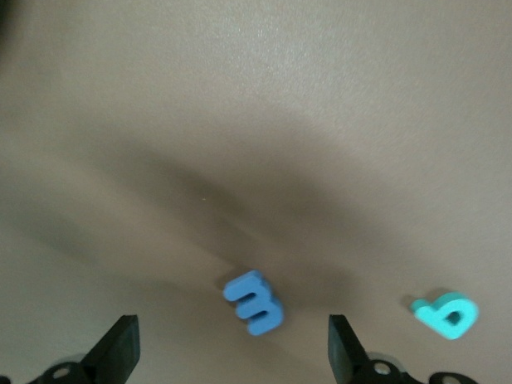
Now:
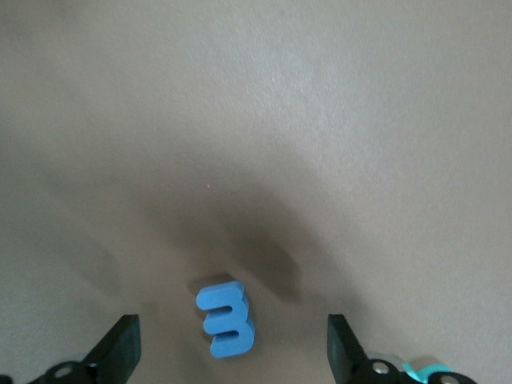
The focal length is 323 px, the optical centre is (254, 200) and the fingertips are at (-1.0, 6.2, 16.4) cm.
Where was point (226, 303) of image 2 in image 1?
[250, 290]
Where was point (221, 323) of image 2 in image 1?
[251, 307]
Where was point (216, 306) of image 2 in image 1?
[242, 295]
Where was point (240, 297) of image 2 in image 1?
[259, 283]
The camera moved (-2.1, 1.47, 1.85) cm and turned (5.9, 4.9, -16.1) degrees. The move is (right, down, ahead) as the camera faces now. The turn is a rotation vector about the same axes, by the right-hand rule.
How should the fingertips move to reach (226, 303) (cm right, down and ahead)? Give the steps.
Match in image 1: (250, 290)
Lens distortion: small
With the camera's turn undone = (250, 290) rotated by (-5.9, -4.9, 16.1) degrees = (191, 319)
Shift in x = 191 - 226 = -35 px
Pixels from centre = 191 - 254 = -63 px
Depth = (focal length * move right - pixels from centre * move ahead) / shift = (323 * (-2.1) - (-63) * 1.85) / (-35) = (-678.3 - (-116.55)) / (-35) = -561.75 / (-35) = 16.1 cm
Right of the camera = (x - centre x) * depth / focal length = (226 - 254) * 16.1 / 323 = -1.4 cm
Down from the camera = (y - centre y) * depth / focal length = (303 - 200) * 16.1 / 323 = 5.1 cm
Offset = (right, down, depth) - fingertips = (-1.4, 5.1, 16.1) - (-1.0, 6.2, 16.4) = (-0.4, -1.1, -0.3) cm
Between the fingers? maybe
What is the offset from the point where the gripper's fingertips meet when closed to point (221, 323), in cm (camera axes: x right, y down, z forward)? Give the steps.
Match in image 1: (251, 307)
Lens distortion: small
With the camera's turn undone = (251, 307) rotated by (-5.9, -4.9, 16.1) degrees = (187, 337)
Shift in x = 187 - 221 = -34 px
Pixels from centre = 187 - 254 = -67 px
Depth = (focal length * move right - pixels from centre * move ahead) / shift = (323 * (-2.1) - (-67) * 1.85) / (-34) = (-678.3 - (-123.95)) / (-34) = -554.35 / (-34) = 16.3 cm
Right of the camera = (x - centre x) * depth / focal length = (221 - 254) * 16.3 / 323 = -1.7 cm
Down from the camera = (y - centre y) * depth / focal length = (323 - 200) * 16.3 / 323 = 6.2 cm
Offset = (right, down, depth) - fingertips = (-1.7, 6.2, 16.3) - (-1.0, 6.2, 16.4) = (-0.7, 0.0, -0.1) cm
Between the fingers? yes
